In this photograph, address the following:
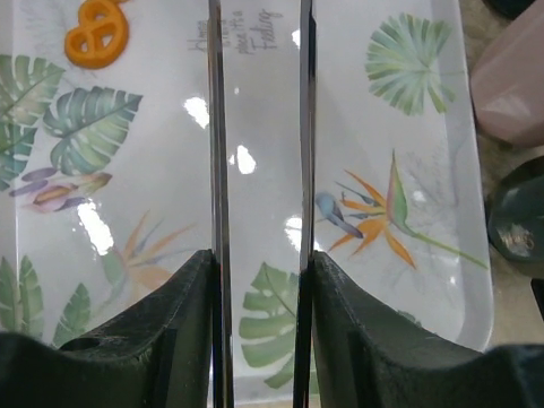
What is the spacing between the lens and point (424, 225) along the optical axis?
290 mm

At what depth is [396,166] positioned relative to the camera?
11.49 inches

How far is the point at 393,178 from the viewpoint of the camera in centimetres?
29.1

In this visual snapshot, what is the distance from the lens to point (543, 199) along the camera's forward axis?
0.219m

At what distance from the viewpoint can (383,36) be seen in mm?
301

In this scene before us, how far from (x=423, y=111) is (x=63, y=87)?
23.7 centimetres

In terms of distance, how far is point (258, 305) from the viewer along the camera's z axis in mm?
279

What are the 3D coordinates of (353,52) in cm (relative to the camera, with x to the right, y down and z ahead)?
(5.4, -10.1, 29.8)

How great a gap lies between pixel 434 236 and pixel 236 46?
180 mm

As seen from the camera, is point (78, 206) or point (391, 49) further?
point (391, 49)

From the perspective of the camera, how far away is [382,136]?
0.293 m

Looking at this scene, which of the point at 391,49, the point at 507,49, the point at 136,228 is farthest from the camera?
the point at 391,49

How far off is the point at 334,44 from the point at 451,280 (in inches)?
6.83

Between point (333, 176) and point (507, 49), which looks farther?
point (333, 176)

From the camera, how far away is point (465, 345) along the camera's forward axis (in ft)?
0.914

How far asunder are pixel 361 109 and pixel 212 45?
10.7cm

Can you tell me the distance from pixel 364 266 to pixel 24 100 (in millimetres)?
245

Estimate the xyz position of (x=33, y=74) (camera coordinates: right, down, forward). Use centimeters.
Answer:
(-15.6, -8.5, 28.7)

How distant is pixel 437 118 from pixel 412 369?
10.96 inches

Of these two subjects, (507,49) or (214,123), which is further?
(214,123)

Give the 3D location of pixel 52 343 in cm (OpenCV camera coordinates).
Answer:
(-13.6, 8.6, 27.1)

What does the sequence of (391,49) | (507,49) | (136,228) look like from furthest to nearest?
(391,49) → (136,228) → (507,49)

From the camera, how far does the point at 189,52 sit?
29.2 cm
